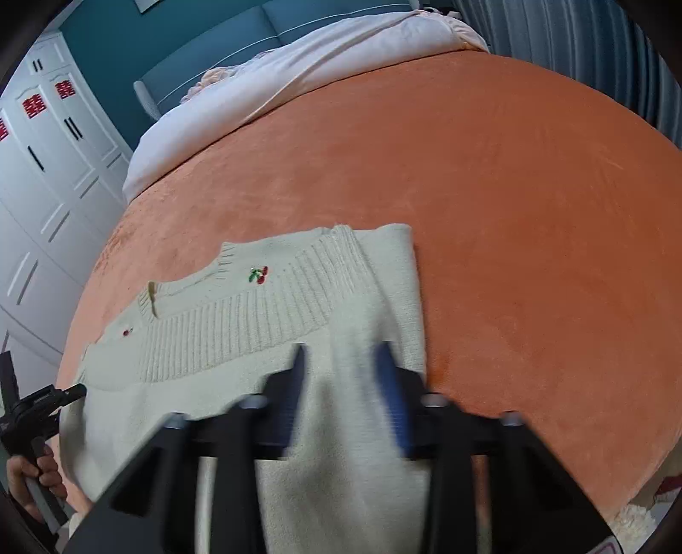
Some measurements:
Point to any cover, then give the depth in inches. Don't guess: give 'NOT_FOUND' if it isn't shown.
x=512, y=214, 7.6 inches
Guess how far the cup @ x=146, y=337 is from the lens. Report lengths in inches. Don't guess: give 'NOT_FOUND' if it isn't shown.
NOT_FOUND
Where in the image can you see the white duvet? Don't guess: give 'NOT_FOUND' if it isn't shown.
x=299, y=76
